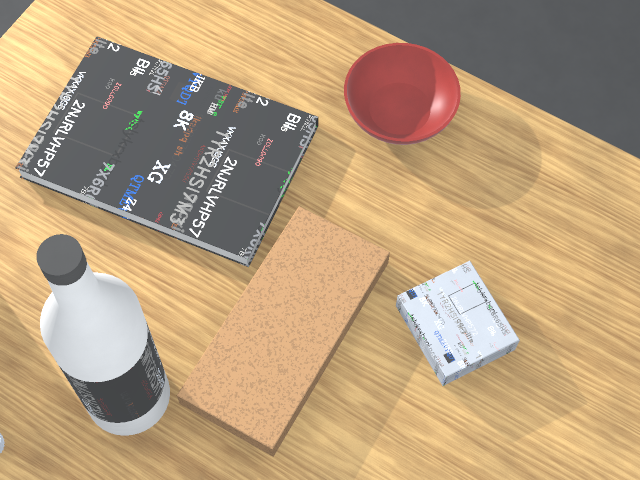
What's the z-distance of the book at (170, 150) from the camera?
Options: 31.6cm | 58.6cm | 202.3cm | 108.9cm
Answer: 108.9cm
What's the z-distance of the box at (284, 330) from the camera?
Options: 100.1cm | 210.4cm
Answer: 100.1cm
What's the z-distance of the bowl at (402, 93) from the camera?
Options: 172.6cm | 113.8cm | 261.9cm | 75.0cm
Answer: 113.8cm
